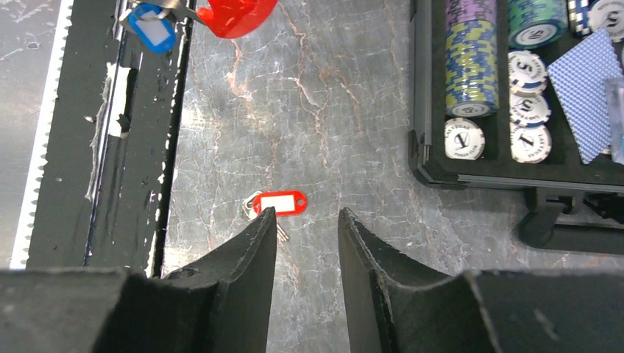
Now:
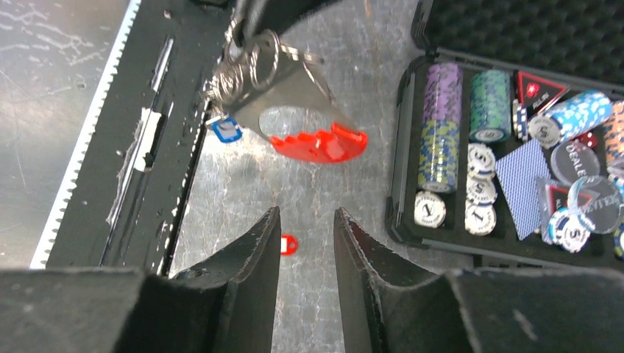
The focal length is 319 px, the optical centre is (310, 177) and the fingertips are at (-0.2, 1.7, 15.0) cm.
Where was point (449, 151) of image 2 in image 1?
[485, 59]
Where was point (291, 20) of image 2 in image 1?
out of view
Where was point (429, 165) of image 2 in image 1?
[459, 82]
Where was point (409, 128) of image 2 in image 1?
[429, 41]
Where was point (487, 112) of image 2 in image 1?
[533, 2]
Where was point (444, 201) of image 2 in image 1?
[481, 128]
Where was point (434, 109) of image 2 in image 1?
[460, 9]
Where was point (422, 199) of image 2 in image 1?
[452, 128]
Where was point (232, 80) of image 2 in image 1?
out of view
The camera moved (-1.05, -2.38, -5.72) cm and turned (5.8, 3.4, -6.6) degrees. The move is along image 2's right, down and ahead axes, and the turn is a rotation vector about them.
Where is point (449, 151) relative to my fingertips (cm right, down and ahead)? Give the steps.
Same point in image 1: (485, 59)
Lens distortion: small
Corrected for the turn = (485, 59) rotated by (-5.8, -3.4, 6.6) degrees = (466, 116)
Parallax in y = 116 - 151 = -35 px
Pixels from centre = 116 - 177 = -61 px
Depth = (focal length × move down - pixels from centre × move ahead) / parallax = (319 × (-2.38) - (-61) × (-5.72)) / (-35) = (-759.22 - 348.92) / (-35) = -1108.14 / (-35) = 31.7 cm
Right of the camera = (x - centre x) × depth / focal length = (449 - 310) × 31.7 / 319 = 13.8 cm
Down from the camera = (y - centre y) × depth / focal length = (151 - 177) × 31.7 / 319 = -2.6 cm
Offset = (right, down, depth) - fingertips = (13.8, -2.6, 31.7) - (-0.2, 1.7, 15.0) = (14.0, -4.3, 16.7) cm
Would the fingertips close on that exact spot? no
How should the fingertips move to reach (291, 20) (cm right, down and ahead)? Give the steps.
Same point in image 1: out of view, so can't triangulate
Estimated depth ≈ 15.2 cm
Right of the camera = (x - centre x) × depth / focal length = (291 - 310) × 15.2 / 319 = -0.9 cm
Down from the camera = (y - centre y) × depth / focal length = (20 - 177) × 15.2 / 319 = -7.5 cm
Offset = (right, down, depth) - fingertips = (-0.9, -7.5, 15.2) - (-0.2, 1.7, 15.0) = (-0.7, -9.2, 0.2) cm
Would the fingertips close on that exact spot? no
